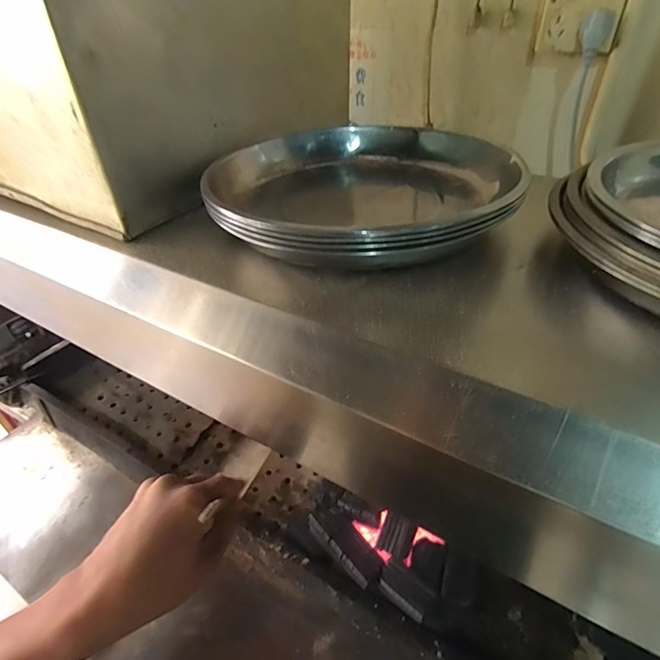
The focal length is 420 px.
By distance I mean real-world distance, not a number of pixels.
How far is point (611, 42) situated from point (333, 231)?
53.1 centimetres

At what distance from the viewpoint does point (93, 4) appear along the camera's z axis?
0.754ft

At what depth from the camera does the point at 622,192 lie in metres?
0.265

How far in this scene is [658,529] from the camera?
0.153 m

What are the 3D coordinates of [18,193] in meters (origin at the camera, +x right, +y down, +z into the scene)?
(-0.261, -0.114, 0.350)

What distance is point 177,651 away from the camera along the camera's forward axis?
2.081 feet

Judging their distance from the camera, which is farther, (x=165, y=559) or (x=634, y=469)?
(x=165, y=559)

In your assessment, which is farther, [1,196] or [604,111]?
[604,111]

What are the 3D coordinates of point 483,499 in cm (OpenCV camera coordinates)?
(22.0, 24.4, 59.9)

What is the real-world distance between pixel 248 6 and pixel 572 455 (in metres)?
0.366

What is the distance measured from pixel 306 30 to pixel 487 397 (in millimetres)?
384

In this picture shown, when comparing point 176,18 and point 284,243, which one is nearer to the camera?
point 284,243

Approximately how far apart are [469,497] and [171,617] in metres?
0.504

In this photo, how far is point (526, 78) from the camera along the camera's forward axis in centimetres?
58.4

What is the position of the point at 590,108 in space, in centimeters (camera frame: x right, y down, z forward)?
(34.2, -29.2, 55.0)

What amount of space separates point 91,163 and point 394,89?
565mm

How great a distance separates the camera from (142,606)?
28.8cm

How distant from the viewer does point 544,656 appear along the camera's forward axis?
0.544 meters

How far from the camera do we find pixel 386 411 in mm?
199

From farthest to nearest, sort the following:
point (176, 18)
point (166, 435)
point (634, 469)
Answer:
point (166, 435)
point (176, 18)
point (634, 469)

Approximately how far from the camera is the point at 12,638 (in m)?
0.275

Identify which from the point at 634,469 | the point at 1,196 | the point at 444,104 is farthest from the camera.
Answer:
the point at 444,104

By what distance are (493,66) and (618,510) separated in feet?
2.092
